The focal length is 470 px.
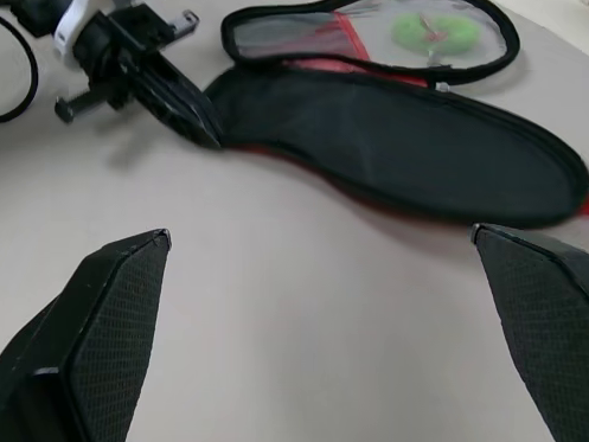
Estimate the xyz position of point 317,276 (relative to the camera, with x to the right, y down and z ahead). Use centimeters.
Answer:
(1.2, 3.0, 25.9)

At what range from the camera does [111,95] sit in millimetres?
306

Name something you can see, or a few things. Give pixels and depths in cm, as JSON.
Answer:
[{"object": "green pom-pom", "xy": [427, 30], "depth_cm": 44.3}]

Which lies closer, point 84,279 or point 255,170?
point 84,279

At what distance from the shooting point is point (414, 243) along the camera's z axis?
27.8 cm

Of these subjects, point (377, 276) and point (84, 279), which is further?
point (377, 276)

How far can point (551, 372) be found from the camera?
0.079 meters

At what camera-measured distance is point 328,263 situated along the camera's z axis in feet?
0.871

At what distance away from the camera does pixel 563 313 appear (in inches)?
2.98

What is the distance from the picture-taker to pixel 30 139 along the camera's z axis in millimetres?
314

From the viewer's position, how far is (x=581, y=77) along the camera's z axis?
40.1cm

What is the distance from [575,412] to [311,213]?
0.220m

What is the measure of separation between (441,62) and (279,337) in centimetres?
29.6

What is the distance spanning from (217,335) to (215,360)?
0.013 m

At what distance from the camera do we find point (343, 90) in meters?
0.354

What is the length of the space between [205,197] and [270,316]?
0.095m

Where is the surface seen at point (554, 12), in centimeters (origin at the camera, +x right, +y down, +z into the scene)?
(26.8, -21.6, 48.3)

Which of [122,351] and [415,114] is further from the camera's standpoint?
[415,114]
